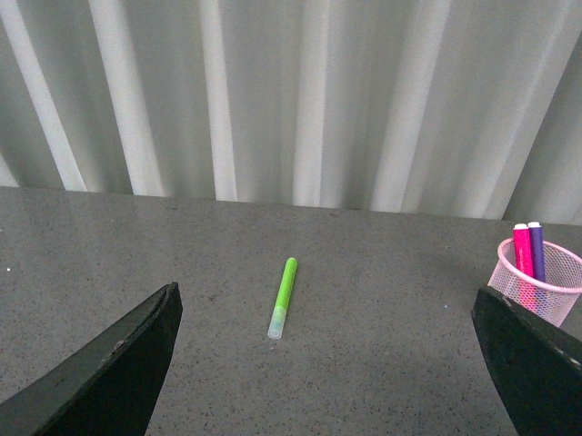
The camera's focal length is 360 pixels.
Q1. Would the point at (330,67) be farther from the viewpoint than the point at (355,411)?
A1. Yes.

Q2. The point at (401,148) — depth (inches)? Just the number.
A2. 23.6

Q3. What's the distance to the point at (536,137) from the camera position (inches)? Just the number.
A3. 23.7

